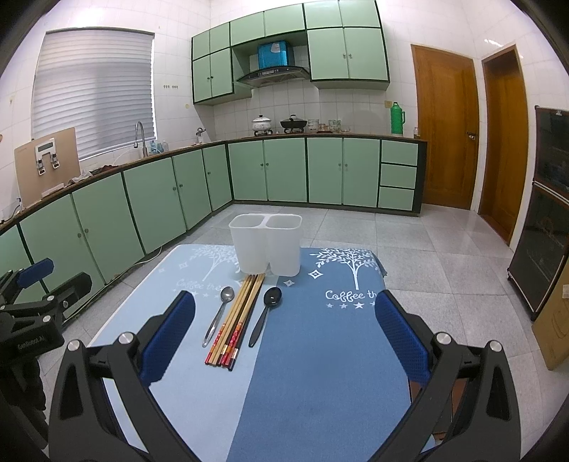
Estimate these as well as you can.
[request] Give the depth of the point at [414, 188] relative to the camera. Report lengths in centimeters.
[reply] About 183.9 cm from the camera.
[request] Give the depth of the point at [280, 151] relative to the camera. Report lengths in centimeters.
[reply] About 216.1 cm from the camera.
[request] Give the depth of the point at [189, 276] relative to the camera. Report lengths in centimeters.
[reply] About 49.7 cm from the camera.
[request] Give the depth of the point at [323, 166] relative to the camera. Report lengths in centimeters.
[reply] About 207.9 cm from the camera.
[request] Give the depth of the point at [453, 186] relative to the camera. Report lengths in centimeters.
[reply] About 209.2 cm from the camera.
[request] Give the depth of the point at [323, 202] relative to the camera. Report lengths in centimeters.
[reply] About 226.0 cm from the camera.
